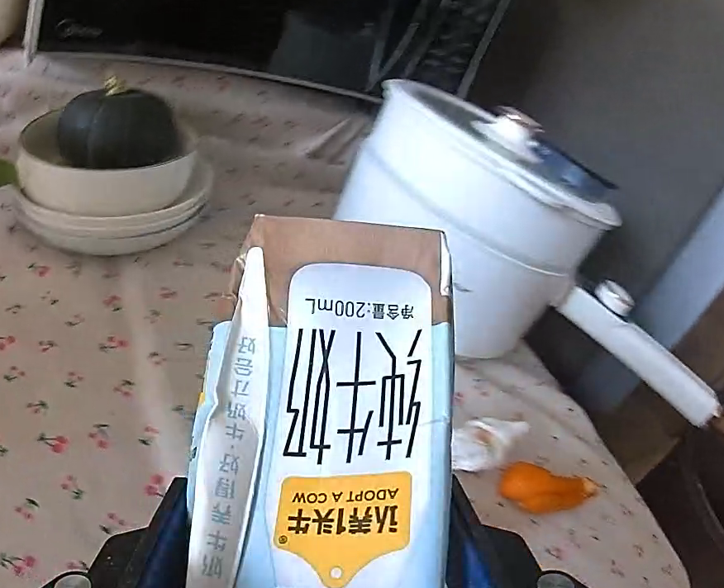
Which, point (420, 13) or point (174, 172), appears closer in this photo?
point (174, 172)

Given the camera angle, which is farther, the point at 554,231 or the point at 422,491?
the point at 554,231

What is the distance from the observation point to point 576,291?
0.437 metres

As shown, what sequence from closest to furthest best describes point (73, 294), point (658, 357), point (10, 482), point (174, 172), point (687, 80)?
1. point (10, 482)
2. point (73, 294)
3. point (174, 172)
4. point (658, 357)
5. point (687, 80)

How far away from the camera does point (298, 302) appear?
0.109 metres

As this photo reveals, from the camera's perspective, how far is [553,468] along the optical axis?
384 mm

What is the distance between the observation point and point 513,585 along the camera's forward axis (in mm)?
74

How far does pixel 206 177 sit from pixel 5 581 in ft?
1.117

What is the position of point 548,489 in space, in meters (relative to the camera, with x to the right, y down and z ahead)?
(0.136, 0.134, 0.328)

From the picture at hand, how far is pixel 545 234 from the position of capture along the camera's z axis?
0.364 m

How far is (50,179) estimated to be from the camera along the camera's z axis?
0.313 meters

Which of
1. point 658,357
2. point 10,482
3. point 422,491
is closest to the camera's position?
point 422,491

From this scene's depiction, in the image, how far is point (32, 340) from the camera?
0.918 feet

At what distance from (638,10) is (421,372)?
659 mm

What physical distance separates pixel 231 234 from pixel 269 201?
84mm

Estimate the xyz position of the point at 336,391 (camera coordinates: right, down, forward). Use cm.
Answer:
(-0.5, 2.0, 10.3)

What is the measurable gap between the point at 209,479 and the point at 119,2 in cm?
43.0

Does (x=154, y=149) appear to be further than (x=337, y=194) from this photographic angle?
No

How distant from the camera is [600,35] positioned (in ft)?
1.858

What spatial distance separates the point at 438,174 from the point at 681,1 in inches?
17.70

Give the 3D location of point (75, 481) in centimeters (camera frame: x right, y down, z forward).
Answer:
(-15.2, 9.7, 22.6)

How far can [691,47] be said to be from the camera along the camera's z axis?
457mm

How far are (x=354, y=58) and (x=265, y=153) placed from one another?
0.148 m
